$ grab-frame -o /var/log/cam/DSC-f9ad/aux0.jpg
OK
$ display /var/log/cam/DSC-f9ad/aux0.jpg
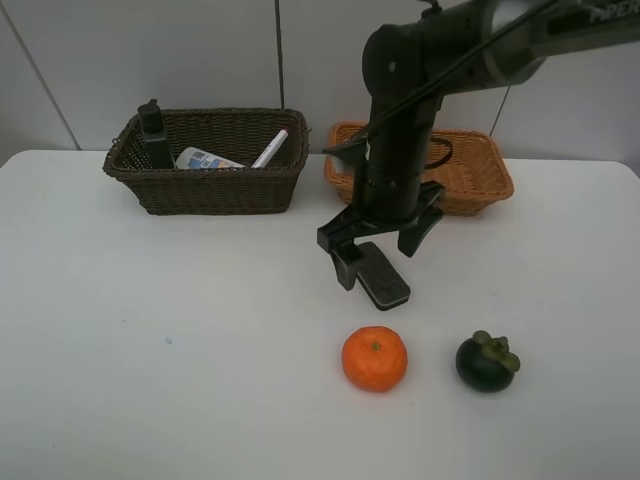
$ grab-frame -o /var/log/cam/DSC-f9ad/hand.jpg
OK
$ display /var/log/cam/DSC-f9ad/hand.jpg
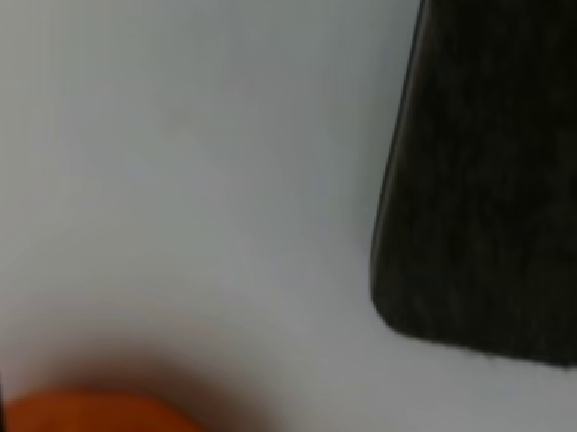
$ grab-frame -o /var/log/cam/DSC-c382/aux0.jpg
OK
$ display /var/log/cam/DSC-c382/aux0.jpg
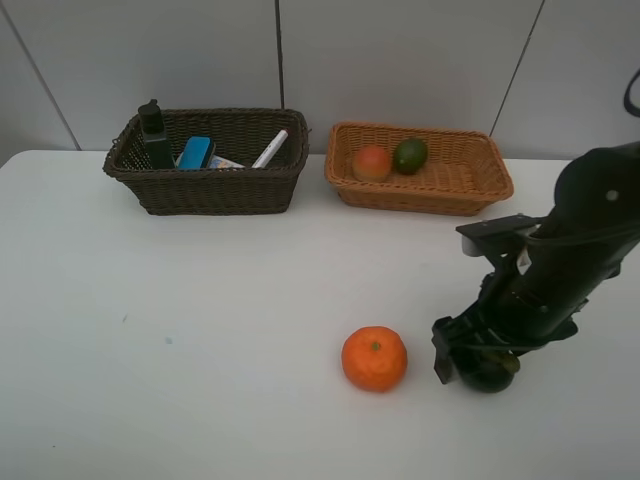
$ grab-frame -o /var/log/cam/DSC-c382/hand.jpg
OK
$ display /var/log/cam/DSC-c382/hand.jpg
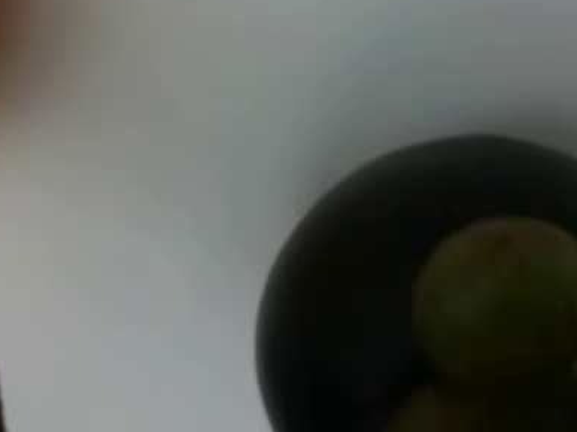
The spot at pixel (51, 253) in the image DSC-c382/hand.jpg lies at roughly 18.0 cm from the camera.
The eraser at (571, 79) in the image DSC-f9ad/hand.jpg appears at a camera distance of 16.5 cm.
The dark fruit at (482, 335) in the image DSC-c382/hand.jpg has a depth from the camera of 11.4 cm.
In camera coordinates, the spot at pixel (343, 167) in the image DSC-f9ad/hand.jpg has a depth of 19.5 cm.
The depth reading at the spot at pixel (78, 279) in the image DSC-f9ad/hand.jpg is 21.1 cm.
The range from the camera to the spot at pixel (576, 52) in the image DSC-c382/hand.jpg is 15.5 cm.
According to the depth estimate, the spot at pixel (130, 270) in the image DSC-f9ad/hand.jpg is 20.9 cm from the camera.
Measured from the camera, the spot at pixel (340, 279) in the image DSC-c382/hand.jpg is 13.3 cm away.
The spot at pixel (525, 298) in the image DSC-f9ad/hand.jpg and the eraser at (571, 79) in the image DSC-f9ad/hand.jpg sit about 4.8 cm from each other.
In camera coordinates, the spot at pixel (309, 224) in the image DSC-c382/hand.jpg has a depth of 14.5 cm.
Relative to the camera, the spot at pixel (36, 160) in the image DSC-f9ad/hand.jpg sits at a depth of 19.7 cm.
